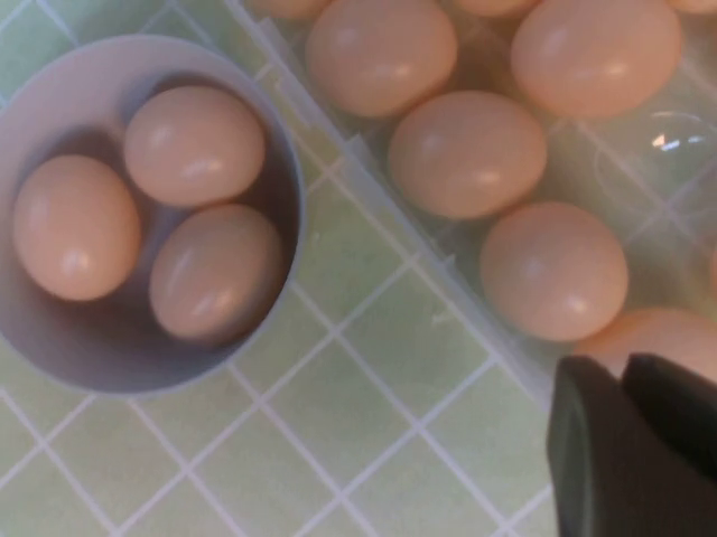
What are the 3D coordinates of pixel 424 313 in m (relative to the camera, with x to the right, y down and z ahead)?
(0.029, 0.015, 0.265)

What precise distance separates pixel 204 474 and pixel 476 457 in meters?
0.109

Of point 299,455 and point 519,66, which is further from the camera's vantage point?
point 299,455

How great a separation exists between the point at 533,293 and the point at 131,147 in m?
0.149

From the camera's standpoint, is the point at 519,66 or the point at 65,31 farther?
the point at 65,31

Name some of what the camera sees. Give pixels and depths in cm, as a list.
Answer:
- egg (555,270): 21.4 cm

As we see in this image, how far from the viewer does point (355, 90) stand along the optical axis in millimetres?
235

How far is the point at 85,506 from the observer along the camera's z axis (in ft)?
0.930

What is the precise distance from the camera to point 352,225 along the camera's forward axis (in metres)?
0.270

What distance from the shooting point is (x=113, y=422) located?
28.3 centimetres

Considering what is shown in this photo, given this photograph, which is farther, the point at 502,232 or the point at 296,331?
the point at 296,331

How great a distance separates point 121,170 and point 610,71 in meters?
0.179

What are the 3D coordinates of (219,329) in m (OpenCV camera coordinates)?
(-0.046, 0.019, 0.238)

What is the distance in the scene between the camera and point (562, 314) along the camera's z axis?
21.2cm

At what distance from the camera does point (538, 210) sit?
227 mm

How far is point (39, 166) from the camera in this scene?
0.255 m

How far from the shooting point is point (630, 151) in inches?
9.96

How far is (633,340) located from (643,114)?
0.296ft
